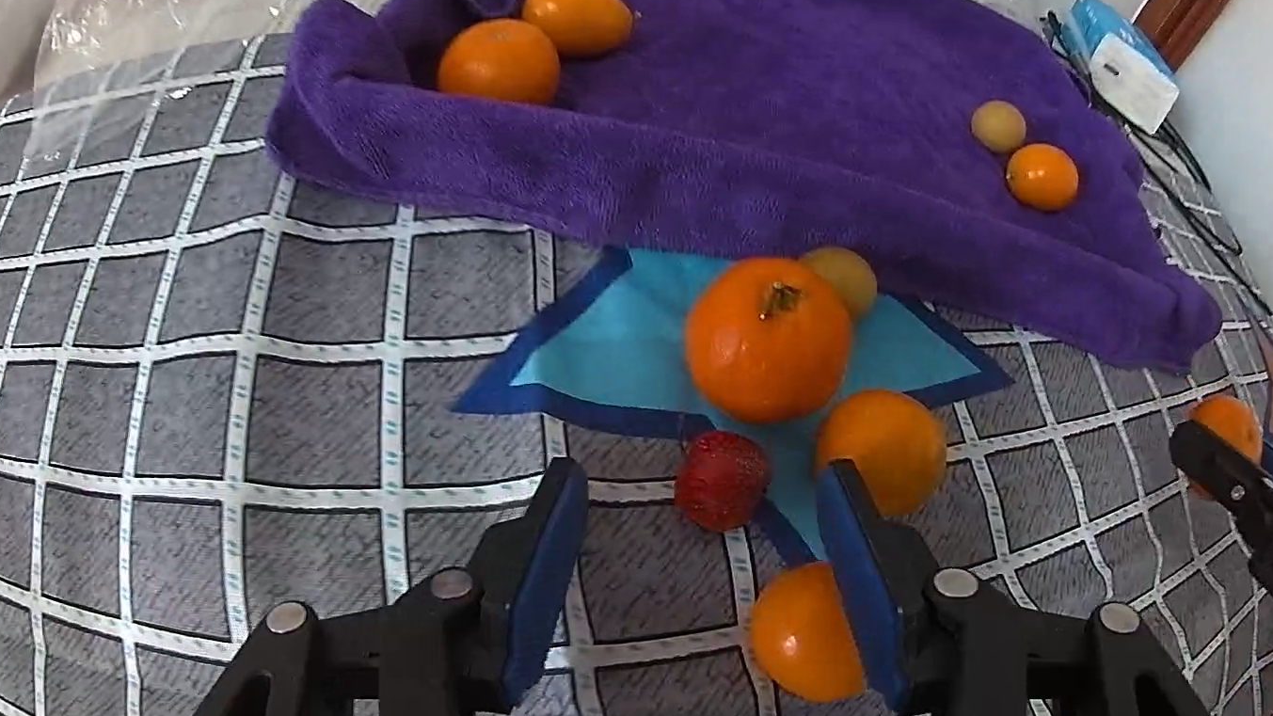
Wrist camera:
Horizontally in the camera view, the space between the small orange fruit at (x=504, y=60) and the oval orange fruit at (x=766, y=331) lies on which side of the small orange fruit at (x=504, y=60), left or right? right
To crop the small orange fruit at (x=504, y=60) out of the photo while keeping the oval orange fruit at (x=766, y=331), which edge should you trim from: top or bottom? top
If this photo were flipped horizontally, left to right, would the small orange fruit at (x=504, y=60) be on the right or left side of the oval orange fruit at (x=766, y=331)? right
